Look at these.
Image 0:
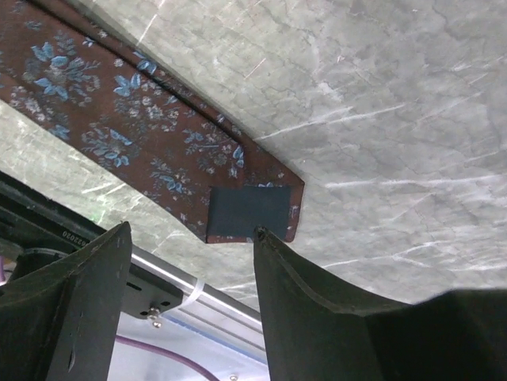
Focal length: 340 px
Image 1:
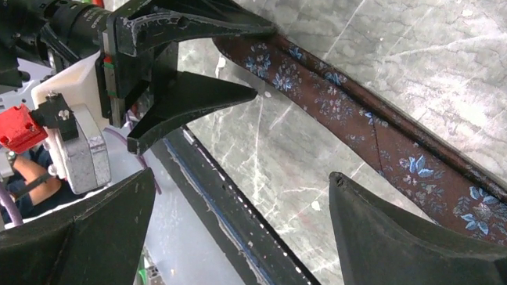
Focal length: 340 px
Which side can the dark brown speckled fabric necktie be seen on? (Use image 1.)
right
